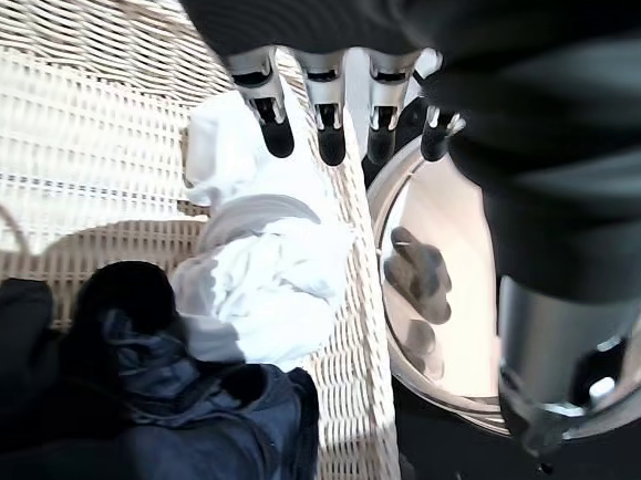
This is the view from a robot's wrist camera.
I need to know if the spot at [100, 48] is closer than 44cm to the camera.
Answer:
yes
I need to know if the spot at [365, 240] is closer than 50cm to the camera.
Answer:
yes
I need to know if the spot at [552, 313] is closer than 3cm to the camera.
Answer:
no
I need to know if the spot at [571, 293] is closer than 5cm to the camera.
Answer:
no
